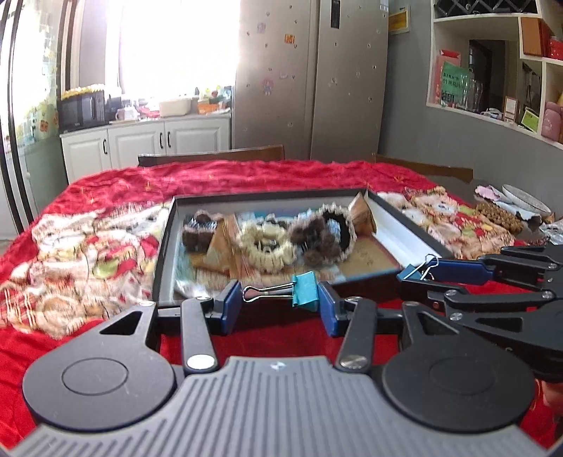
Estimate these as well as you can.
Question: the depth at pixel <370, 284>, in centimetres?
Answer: 22.6 cm

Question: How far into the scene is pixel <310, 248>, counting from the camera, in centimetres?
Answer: 28.0 cm

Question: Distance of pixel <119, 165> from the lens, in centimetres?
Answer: 161.9 cm

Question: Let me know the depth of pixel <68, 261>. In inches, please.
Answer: 10.3 in

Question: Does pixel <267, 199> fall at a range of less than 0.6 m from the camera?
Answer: yep

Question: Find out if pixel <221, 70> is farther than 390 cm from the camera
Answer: nope

